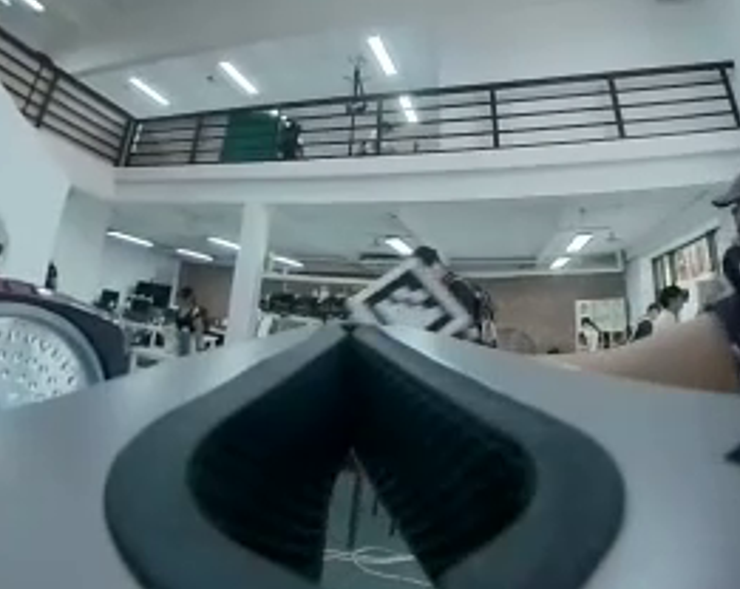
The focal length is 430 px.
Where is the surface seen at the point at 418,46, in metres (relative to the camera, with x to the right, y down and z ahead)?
(0.826, -3.760, 5.846)

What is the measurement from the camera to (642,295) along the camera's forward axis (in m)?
7.901

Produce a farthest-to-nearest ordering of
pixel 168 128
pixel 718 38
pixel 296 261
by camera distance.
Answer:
1. pixel 296 261
2. pixel 168 128
3. pixel 718 38

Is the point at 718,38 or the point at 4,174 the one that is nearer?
the point at 4,174

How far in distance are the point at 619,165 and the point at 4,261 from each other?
17.952ft

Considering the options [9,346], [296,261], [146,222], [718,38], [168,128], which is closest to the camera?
[9,346]

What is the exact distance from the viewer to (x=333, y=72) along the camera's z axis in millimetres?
6823

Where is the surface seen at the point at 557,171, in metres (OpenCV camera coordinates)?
(1.840, -1.089, 3.918)

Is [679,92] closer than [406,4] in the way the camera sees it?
Yes

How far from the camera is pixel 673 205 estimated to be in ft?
17.419

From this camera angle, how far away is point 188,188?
4.948 m

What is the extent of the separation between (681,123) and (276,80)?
661.4 centimetres

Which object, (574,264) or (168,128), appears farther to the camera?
(574,264)

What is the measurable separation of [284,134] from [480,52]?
2667 mm

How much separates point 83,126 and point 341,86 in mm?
4630

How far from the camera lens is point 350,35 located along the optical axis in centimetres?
576.6

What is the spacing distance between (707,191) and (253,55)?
7212mm

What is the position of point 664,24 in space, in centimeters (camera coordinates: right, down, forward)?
(350.6, -272.8, 370.7)

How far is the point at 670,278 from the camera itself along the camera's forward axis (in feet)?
22.674

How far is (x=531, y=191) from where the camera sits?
4011mm

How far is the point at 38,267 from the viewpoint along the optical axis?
3132 mm

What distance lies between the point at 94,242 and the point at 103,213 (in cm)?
50.5

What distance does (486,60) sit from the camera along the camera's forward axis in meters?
4.340
